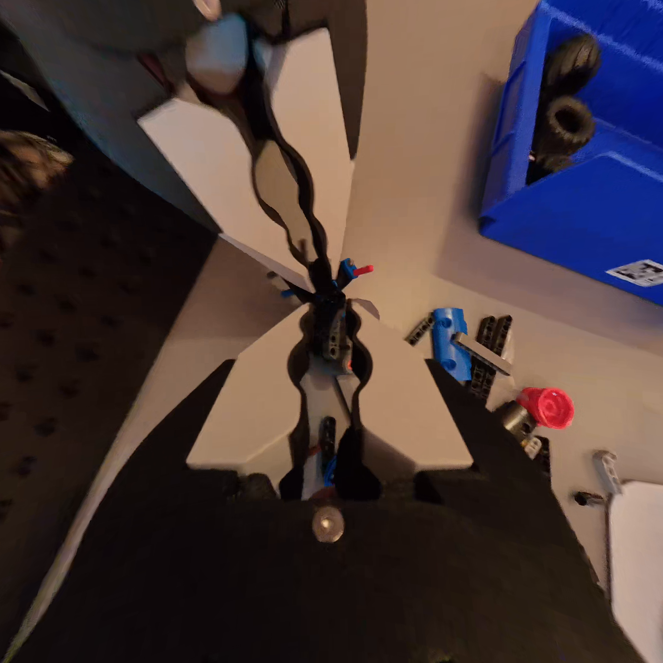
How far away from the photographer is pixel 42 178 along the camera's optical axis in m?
0.27

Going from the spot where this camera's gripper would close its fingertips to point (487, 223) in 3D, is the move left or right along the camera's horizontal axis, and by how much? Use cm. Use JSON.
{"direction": "right", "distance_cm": 13.2}

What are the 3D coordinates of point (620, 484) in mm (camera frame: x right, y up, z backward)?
(228, -121, -220)

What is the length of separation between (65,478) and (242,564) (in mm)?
173

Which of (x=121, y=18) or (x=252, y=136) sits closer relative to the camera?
(x=121, y=18)

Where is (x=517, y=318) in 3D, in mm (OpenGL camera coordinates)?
(160, 11, -239)

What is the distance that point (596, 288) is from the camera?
26.0cm

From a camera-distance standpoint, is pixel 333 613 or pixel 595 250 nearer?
pixel 333 613

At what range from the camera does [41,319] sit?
0.517ft

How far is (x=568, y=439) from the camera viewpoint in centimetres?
22.7

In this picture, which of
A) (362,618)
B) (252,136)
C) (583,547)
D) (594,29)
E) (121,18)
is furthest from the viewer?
(594,29)

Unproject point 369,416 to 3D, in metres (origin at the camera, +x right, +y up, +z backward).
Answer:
(0.010, -0.023, -0.074)

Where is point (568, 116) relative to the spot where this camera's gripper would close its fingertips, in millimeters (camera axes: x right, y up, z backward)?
(223, 188, -110)

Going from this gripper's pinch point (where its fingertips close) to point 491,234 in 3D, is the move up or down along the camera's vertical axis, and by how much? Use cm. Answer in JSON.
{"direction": "up", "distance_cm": 6.9}

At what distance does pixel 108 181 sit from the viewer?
0.18 meters

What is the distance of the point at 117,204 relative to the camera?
17.7cm

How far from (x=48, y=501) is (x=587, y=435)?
1.220 ft

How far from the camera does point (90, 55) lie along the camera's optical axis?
70 mm

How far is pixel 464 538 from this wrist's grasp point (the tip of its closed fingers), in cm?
11.8

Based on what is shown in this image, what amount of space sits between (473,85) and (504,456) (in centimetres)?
36.3

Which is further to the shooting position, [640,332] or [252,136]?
[640,332]

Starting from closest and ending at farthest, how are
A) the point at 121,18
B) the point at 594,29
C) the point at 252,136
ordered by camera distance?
the point at 121,18, the point at 252,136, the point at 594,29

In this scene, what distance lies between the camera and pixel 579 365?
24.2 cm

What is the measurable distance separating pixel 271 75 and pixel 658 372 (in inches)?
14.94

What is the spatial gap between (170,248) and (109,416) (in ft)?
0.36

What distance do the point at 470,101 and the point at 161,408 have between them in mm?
381

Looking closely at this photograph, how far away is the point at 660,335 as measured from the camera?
0.863 feet
